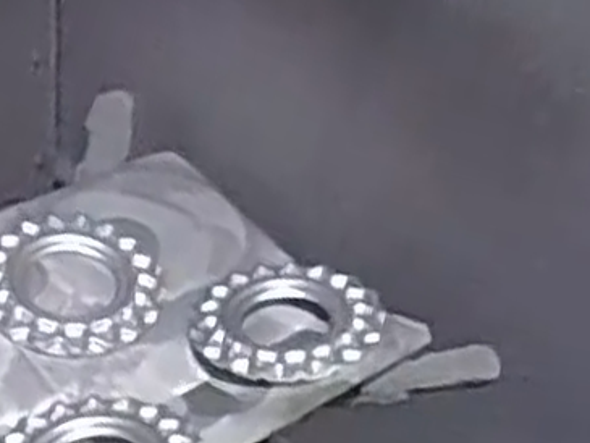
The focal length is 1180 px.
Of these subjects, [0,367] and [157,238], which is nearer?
[0,367]

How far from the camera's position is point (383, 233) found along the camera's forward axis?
1.42m

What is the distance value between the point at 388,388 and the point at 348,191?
18.51 inches

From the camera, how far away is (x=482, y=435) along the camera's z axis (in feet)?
4.44

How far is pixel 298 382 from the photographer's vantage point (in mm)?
962

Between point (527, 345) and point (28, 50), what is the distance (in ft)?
2.32

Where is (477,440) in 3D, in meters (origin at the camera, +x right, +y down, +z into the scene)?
(0.209, 0.251, 1.356)

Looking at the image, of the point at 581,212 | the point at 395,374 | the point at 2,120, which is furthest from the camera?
the point at 2,120

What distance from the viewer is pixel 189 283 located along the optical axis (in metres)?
1.09

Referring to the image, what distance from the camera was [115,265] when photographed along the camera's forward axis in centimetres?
108.3

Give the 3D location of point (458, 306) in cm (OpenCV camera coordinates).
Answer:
(19.2, 10.1, 140.4)

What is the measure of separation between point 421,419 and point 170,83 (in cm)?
50.7

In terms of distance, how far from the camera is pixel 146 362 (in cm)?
100.7

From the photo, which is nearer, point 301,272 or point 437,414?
point 301,272

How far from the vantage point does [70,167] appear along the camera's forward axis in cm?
150.9

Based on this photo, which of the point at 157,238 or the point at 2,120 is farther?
the point at 2,120

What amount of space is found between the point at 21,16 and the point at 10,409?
67.3 cm

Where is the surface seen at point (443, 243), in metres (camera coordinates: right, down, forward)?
(0.170, 0.026, 1.372)

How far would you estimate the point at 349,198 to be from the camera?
1.42 meters

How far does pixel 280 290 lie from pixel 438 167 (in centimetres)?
29.7

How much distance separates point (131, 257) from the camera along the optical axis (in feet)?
3.56

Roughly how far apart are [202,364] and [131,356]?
0.209ft

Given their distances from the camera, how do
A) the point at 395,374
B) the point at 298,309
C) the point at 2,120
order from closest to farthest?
1. the point at 395,374
2. the point at 298,309
3. the point at 2,120
